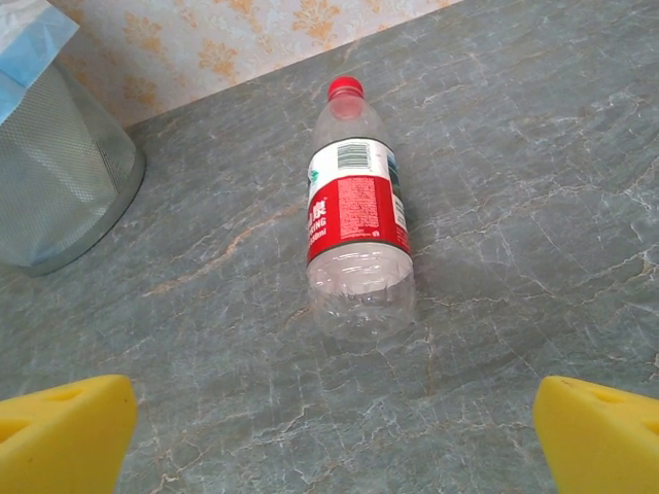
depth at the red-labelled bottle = 24.0 cm
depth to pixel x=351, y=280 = 22.7 cm
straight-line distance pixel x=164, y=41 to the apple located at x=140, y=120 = not in the image
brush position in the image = not visible
